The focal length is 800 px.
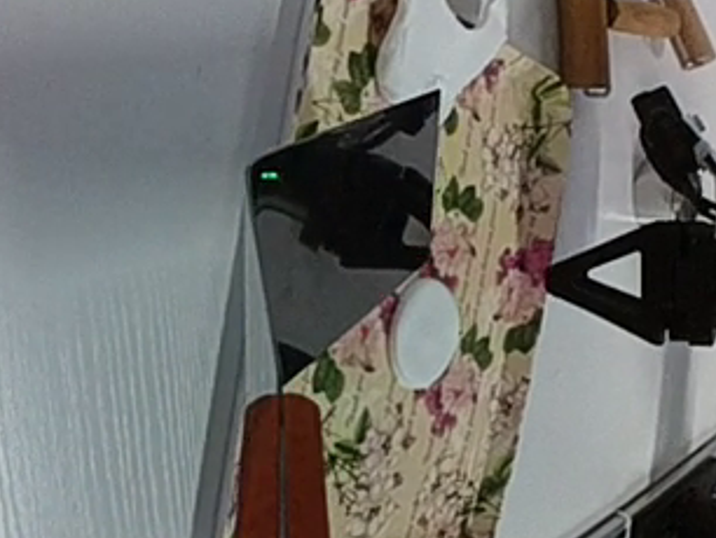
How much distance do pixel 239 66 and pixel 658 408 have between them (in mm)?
506

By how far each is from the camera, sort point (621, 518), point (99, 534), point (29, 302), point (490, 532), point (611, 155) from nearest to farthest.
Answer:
point (29, 302) < point (99, 534) < point (490, 532) < point (611, 155) < point (621, 518)

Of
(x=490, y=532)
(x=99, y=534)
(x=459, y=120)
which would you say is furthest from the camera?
(x=490, y=532)

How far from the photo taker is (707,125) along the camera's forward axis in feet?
2.219

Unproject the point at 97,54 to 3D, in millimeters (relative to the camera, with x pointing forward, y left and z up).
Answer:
(274, 94, 80)

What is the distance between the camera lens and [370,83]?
0.368 metres

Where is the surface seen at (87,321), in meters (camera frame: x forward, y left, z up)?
(0.284, 0.100, -0.019)

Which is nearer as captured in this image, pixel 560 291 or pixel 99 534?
pixel 99 534

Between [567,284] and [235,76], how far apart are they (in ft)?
0.768

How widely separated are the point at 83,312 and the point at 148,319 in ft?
0.095

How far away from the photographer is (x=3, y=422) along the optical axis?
263mm

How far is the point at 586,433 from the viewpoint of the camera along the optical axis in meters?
0.569

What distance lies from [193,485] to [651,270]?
0.266m

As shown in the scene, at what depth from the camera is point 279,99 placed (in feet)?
1.103

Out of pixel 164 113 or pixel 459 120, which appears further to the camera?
pixel 459 120

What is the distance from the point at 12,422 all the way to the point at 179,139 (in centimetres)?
12.5

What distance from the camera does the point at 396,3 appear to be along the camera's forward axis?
14.44 inches

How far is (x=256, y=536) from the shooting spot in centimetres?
10.2

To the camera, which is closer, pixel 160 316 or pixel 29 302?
pixel 29 302

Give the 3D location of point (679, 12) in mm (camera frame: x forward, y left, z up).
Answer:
(553, -245, 195)

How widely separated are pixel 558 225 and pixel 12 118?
327mm

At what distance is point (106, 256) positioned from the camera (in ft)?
0.943

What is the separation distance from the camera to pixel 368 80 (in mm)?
368
